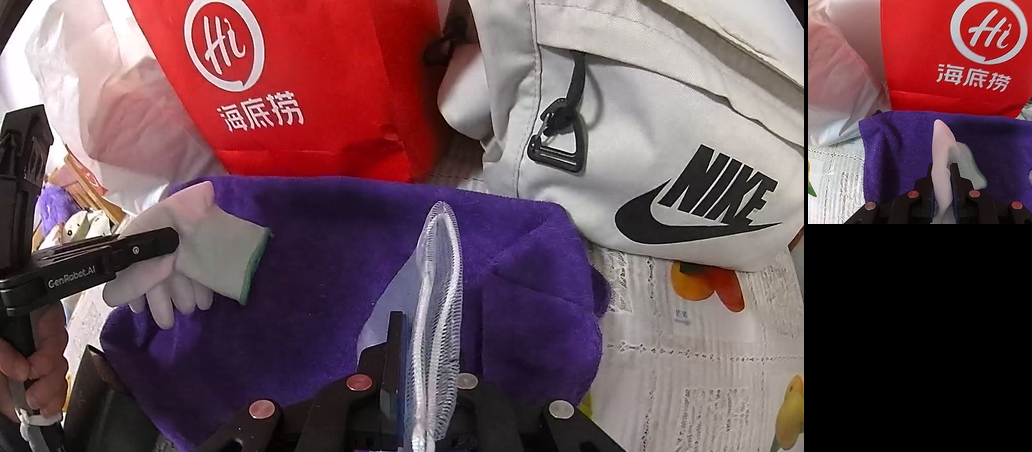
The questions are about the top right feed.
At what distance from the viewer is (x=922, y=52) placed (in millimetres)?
144

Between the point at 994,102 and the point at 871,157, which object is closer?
the point at 871,157

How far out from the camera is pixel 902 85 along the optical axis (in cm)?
18.3

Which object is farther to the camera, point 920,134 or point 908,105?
point 908,105

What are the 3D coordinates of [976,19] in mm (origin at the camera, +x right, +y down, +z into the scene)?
(49, -94, 105)

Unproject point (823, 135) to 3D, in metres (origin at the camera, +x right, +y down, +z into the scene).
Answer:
(-0.132, 0.026, 0.153)

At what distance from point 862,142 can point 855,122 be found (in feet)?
0.126

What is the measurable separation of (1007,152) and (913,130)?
0.154 meters

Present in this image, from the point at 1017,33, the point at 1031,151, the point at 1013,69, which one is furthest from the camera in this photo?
the point at 1031,151

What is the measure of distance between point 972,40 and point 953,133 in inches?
4.96

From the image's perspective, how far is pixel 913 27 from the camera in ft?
0.400

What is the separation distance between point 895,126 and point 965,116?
0.321 ft

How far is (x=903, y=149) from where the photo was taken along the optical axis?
17.9 cm

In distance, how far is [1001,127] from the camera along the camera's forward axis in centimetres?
19.1

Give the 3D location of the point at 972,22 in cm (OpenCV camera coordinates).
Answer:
(4.5, -9.0, 10.9)

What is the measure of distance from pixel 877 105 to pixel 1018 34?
21.0 centimetres

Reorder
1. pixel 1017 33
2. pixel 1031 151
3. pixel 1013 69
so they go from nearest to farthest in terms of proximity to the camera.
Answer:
pixel 1017 33, pixel 1013 69, pixel 1031 151

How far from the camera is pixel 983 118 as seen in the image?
0.188 metres

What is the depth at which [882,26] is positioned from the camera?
0.402 ft

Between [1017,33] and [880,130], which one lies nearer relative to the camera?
[1017,33]

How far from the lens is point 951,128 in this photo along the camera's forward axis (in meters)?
0.188

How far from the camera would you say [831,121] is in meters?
0.147

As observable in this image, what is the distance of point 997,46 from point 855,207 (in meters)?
0.256
